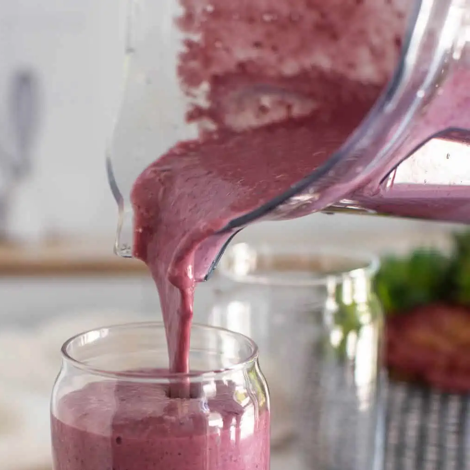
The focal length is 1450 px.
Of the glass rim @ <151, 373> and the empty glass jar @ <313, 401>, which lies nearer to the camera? In the depth comparison of the glass rim @ <151, 373> and the empty glass jar @ <313, 401>, the closer one is the glass rim.
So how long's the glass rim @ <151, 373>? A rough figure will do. The span of the glass rim @ <151, 373> along its longest direction is 6 cm.
